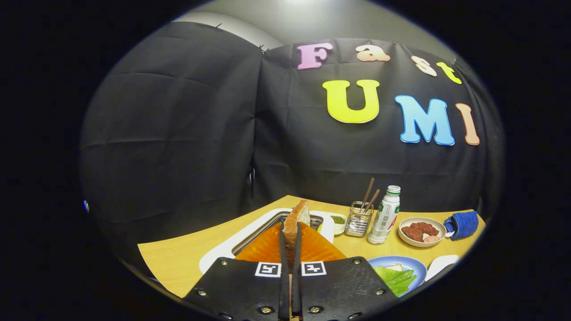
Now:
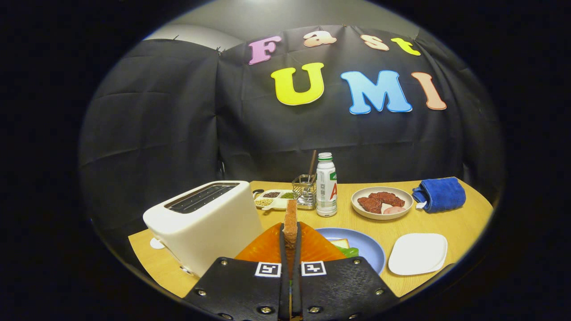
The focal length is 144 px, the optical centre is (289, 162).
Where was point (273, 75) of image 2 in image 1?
[325, 85]
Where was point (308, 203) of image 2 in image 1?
[359, 231]
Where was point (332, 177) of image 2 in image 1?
[396, 210]
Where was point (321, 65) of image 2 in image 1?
[377, 83]
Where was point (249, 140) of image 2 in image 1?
[291, 152]
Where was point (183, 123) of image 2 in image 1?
[218, 121]
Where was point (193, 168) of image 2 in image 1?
[222, 172]
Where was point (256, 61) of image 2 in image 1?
[305, 66]
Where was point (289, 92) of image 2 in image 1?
[342, 108]
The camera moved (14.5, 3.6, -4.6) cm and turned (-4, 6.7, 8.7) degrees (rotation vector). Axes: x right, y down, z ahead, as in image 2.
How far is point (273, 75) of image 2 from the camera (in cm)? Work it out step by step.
Same point in image 1: (325, 85)
Lens distortion: too large to triangulate
Estimated depth: about 71.4 cm
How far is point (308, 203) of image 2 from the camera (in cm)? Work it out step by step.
Same point in image 1: (359, 231)
Lens distortion: too large to triangulate
Estimated depth: about 42.8 cm
